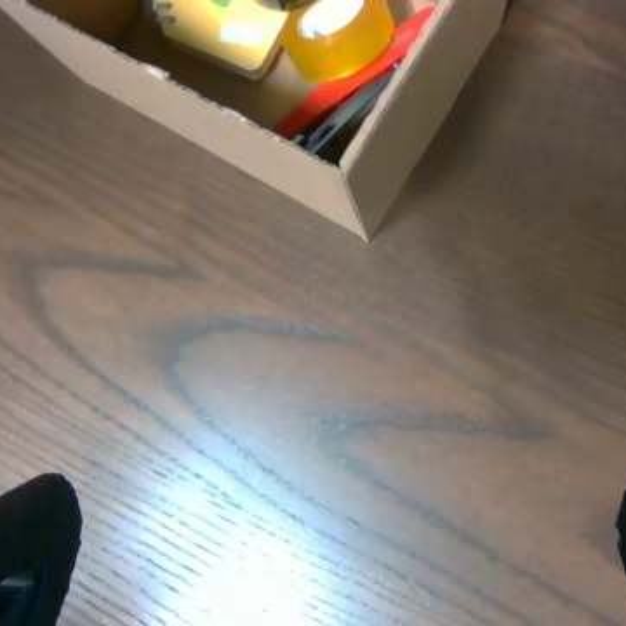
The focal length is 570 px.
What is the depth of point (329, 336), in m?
0.287
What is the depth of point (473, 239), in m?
0.283
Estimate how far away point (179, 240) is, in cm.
30.3
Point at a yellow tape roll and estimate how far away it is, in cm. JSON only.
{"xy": [339, 28], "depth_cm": 25.7}
